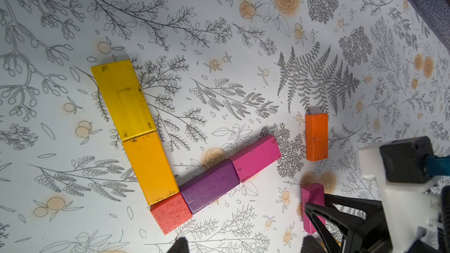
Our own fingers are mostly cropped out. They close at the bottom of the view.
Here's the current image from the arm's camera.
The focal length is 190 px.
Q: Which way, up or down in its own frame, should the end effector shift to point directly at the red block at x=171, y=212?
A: To aim directly at the red block at x=171, y=212, the end effector must shift, in its own frame, down.
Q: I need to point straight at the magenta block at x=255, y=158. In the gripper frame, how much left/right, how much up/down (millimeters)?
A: Go 14 millimeters to the right and 28 millimeters down.
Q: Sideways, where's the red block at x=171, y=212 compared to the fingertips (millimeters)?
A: From here, 71 millimeters to the left.
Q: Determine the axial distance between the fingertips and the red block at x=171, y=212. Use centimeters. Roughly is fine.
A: 7 centimeters.
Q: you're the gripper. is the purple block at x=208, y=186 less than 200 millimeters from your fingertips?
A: Yes.
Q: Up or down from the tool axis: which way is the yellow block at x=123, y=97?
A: For pointing at the yellow block at x=123, y=97, the required vertical shift in the gripper's own frame is up.
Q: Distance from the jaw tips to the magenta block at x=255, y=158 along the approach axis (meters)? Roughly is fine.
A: About 0.12 meters.
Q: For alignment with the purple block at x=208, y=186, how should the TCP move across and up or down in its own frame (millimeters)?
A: Aligning the claw with the purple block at x=208, y=186 in gripper coordinates takes 36 millimeters to the left and 41 millimeters down.
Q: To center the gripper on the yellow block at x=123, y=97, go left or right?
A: My answer: left.
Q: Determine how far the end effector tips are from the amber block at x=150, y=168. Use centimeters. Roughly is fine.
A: Looks like 12 centimeters.
